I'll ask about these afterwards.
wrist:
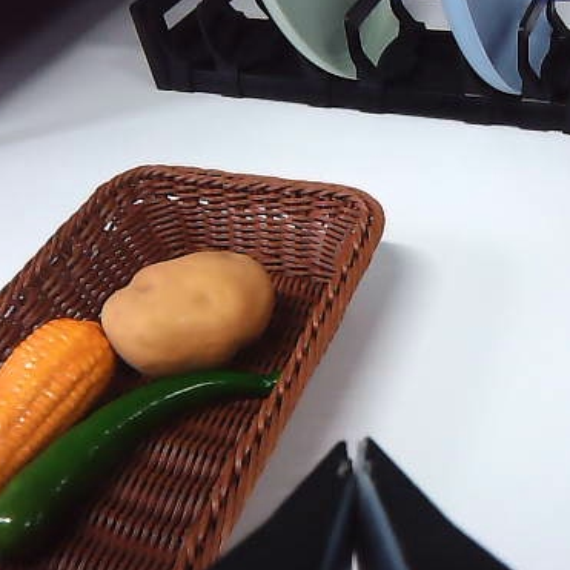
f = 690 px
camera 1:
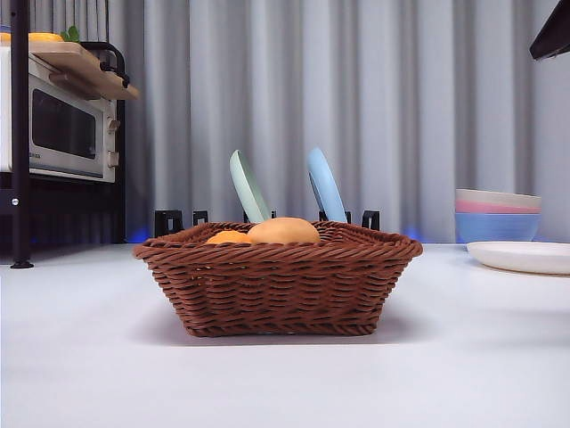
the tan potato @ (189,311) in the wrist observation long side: 4 inches
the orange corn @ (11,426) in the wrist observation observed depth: 13 inches
